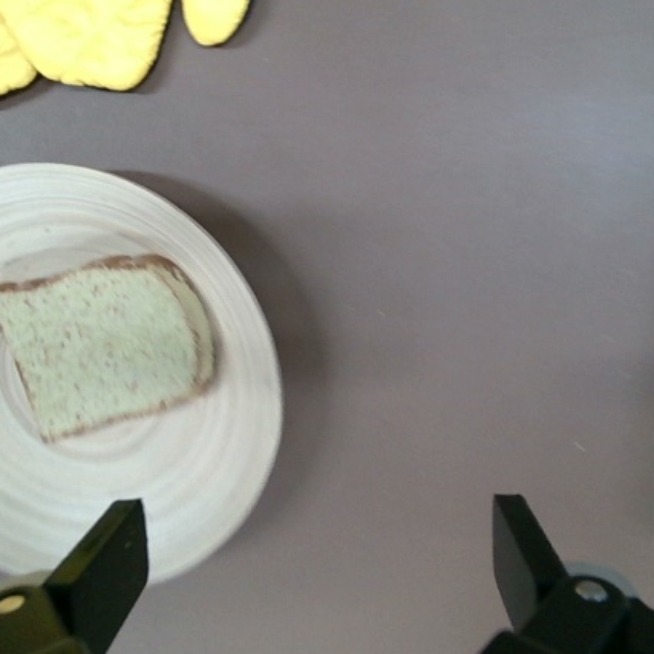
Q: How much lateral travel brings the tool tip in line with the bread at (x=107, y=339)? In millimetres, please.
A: Left by 155 mm
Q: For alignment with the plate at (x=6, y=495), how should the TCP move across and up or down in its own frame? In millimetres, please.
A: Left by 250 mm, down by 124 mm
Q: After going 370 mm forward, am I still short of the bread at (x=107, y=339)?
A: No
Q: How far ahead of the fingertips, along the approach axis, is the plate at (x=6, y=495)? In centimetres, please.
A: 26 cm
